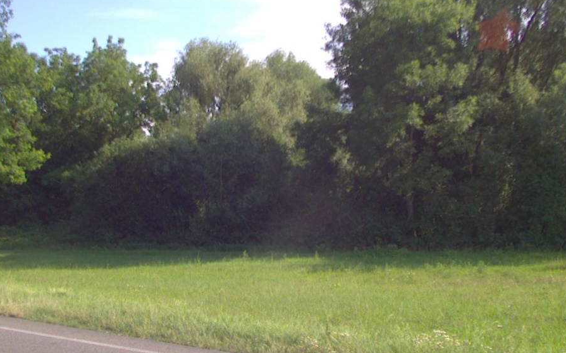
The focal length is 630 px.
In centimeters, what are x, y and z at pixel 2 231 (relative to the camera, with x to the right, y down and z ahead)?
(-2396, 450, 5158)

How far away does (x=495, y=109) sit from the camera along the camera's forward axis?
35110 millimetres

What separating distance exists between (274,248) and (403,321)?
2537cm

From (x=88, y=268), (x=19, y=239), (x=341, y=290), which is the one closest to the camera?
(x=341, y=290)

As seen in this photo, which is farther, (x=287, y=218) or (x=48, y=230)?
(x=48, y=230)

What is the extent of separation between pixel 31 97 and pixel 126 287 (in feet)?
45.6

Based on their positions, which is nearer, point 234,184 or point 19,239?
point 234,184

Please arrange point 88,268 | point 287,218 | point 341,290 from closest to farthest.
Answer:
point 341,290 < point 88,268 < point 287,218

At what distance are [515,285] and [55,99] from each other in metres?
44.7

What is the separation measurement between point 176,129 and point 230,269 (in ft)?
80.5

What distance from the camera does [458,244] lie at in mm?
34425

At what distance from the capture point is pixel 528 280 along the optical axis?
21.3 meters

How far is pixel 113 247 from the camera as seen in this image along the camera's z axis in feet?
140

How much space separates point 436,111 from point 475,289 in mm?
17966

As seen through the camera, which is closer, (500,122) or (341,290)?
(341,290)

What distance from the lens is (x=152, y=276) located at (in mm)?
25606

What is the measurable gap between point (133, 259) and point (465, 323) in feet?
87.2

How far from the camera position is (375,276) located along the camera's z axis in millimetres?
23712

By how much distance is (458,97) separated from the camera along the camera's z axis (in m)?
37.3

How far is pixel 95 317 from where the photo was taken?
407 inches

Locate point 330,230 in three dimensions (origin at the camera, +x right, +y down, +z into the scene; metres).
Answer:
(2.73, 3.15, 37.72)

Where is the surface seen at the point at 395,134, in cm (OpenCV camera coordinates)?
(573, -207, 3378)

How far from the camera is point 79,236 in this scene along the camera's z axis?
47586mm
